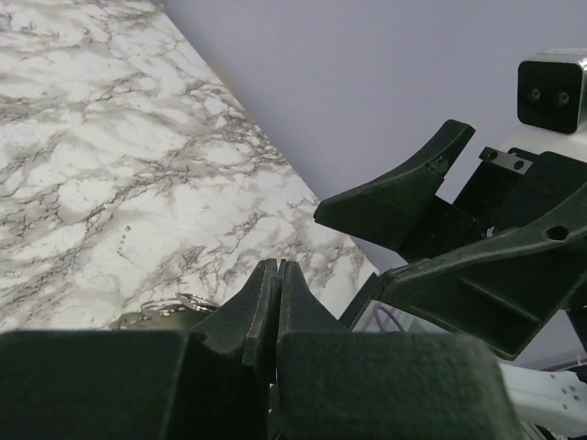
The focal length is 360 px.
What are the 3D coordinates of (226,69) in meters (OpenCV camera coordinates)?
(-0.148, -0.326, 0.752)

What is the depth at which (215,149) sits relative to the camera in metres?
0.604

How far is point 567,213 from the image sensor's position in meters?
0.160

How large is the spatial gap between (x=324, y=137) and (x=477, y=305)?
1.862 ft

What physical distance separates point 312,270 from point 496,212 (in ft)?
1.317

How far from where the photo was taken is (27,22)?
50.5 centimetres

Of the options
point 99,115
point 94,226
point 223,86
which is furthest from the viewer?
point 223,86

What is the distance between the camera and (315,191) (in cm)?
75.0

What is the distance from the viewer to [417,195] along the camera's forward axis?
0.244m

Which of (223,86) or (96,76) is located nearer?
(96,76)

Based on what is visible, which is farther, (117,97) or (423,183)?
(117,97)

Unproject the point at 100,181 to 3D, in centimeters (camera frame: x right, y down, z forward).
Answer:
(-24.1, -5.2, 43.9)

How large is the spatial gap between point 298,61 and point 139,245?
454 mm

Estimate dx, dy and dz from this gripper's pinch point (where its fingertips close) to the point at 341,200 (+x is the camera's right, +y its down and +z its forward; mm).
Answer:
(35, -34, 75)

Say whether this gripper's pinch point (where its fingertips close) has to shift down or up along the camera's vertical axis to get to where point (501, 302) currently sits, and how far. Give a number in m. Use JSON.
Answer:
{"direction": "down", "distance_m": 0.019}

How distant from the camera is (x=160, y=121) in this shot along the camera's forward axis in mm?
561

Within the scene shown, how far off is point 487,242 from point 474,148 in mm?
485

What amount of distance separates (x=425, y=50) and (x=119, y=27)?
0.524m

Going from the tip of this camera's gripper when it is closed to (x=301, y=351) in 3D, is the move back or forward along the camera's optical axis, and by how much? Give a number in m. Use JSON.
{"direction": "back", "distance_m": 0.117}

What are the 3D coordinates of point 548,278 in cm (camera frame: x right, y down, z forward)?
(11.8, 2.5, 16.7)

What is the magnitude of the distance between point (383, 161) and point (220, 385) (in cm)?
65.1

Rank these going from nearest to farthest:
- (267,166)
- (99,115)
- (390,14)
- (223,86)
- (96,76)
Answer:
1. (99,115)
2. (96,76)
3. (390,14)
4. (267,166)
5. (223,86)

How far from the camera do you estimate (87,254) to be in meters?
0.383

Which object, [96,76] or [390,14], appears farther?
[390,14]

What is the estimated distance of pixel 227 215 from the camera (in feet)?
1.770

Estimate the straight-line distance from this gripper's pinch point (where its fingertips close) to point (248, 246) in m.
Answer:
0.389

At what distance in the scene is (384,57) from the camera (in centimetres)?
59.9
